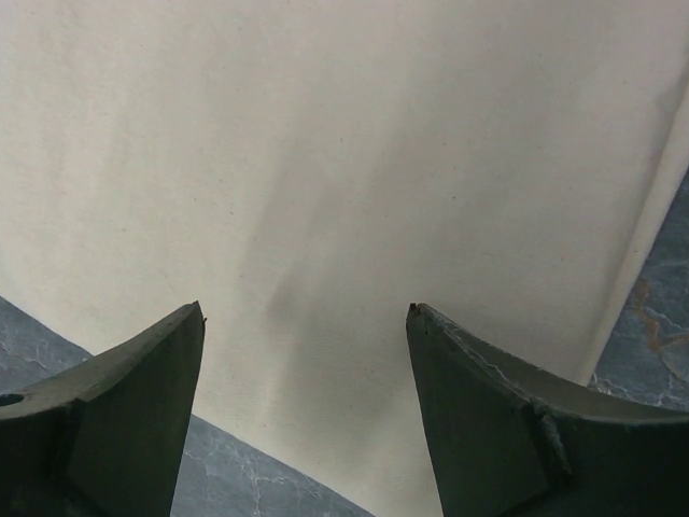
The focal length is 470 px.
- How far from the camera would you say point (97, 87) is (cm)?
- about 22.2 cm
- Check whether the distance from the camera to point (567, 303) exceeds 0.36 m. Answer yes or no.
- no
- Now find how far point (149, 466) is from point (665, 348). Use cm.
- about 15.3 cm
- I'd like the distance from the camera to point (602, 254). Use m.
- about 0.158 m
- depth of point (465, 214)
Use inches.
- about 6.7 in
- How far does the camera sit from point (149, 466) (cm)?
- about 9.5 cm
